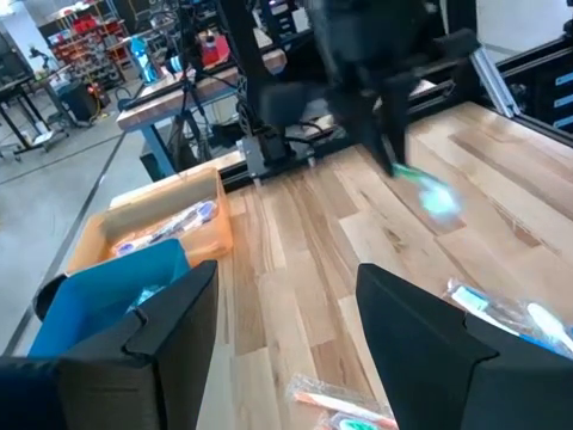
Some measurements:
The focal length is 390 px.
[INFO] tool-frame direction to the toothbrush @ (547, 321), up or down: down
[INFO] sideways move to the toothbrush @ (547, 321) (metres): right 0.231
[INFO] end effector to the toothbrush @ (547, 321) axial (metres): 0.176
